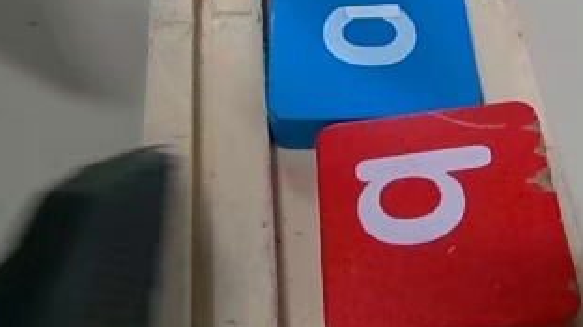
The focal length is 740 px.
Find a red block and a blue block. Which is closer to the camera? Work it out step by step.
Red block: at (443, 238), depth ≈ 9.1 cm
Blue block: at (369, 36), depth ≈ 11.2 cm
Compare the depths: 9.1 < 11.2
Closer to the camera: red block
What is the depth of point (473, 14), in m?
0.121
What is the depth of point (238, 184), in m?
0.105
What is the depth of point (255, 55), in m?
0.117
